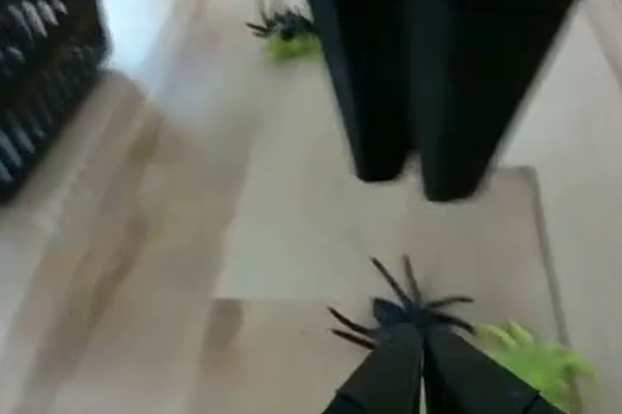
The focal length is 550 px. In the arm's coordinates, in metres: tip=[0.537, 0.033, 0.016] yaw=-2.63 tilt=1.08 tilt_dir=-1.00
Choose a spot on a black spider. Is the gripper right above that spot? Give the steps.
Black spider: pixel (286, 22)
Spot straight below the gripper: (425, 385)
Gap right in the image: about -0.044 m
Gap up in the image: about 0.150 m
Image right, in the arm's axes = (cos(yaw), sin(yaw)) = (cos(-2.63), sin(-2.63)) = (-0.872, -0.490)
Image up, in the arm's axes = (-sin(yaw), cos(yaw)) = (0.490, -0.872)
Move = gap right * image right + gap up * image up = -0.044 * (-0.872, -0.490) + 0.150 * (0.490, -0.872) = (0.112, -0.109) m
Goal = tip + move = (0.537, 0.033) + (0.112, -0.109) = (0.649, -0.076) m
Distance to move = sqrt(0.112^2 + (-0.109)^2) = 0.156 m
Lined up (within 0.02 m)? 0.156 >= 0.02, so no
